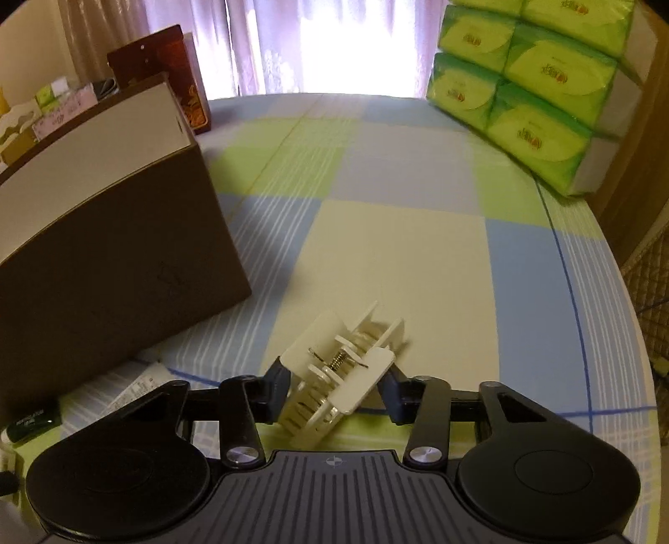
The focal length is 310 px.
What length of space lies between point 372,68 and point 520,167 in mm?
1054

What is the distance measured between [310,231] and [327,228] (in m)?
0.01

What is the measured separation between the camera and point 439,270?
217 millimetres

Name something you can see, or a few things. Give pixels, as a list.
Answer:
- red-brown box [167,71]

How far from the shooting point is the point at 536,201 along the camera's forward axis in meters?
0.26

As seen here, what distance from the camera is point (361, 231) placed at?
24.2 centimetres

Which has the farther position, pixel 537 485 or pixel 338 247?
pixel 338 247

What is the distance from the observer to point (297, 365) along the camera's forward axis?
0.395 ft

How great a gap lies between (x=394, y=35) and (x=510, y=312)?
1.21m

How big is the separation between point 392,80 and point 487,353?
4.155 ft

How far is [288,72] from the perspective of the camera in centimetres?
108.5

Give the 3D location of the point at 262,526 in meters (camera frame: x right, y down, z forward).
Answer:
(-0.011, 0.038, 0.038)

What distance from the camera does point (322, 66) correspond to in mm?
1056

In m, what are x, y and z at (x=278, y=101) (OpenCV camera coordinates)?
(-0.086, -0.291, 0.420)

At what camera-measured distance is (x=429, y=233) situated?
0.782 feet

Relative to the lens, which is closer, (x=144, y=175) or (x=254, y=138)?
(x=144, y=175)

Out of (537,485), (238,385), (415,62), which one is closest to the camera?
(537,485)

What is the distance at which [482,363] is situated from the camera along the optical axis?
0.570 ft
